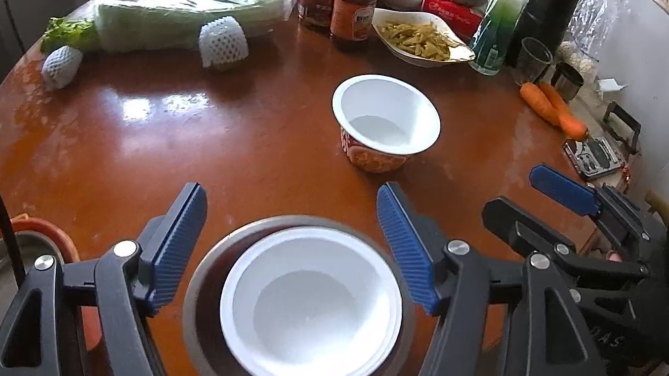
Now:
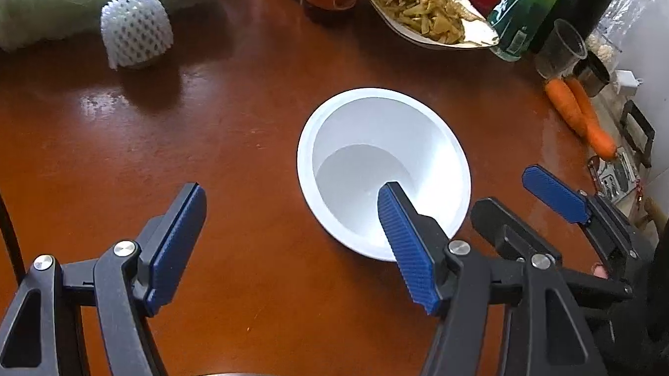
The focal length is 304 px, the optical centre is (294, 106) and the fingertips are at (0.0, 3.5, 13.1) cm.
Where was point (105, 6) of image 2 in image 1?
[205, 25]
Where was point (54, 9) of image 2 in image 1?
[160, 25]
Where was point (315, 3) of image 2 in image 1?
[340, 36]
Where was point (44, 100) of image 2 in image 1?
[144, 88]
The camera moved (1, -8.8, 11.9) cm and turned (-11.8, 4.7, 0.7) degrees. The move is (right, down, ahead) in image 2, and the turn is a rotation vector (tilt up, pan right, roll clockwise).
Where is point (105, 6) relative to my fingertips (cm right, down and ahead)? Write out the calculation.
Same point in image 1: (205, 25)
Lens distortion: too large to triangulate
Depth by eye ≈ 19.9 cm
Right of the camera ≈ -15.1 cm
Down from the camera ≈ -8.0 cm
Offset = (right, down, depth) - fingertips = (-15.1, -8.0, 19.9) - (0.0, 3.5, 13.1) = (-15.1, -11.5, 6.8) cm
Would the fingertips close on that exact spot? no
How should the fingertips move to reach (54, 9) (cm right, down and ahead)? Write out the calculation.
Same point in image 1: (160, 25)
Lens distortion: too large to triangulate
Depth by eye ≈ 20.5 cm
Right of the camera ≈ -22.4 cm
Down from the camera ≈ -9.1 cm
Offset = (right, down, depth) - fingertips = (-22.4, -9.1, 20.5) - (0.0, 3.5, 13.1) = (-22.4, -12.6, 7.4) cm
Would the fingertips close on that exact spot? no
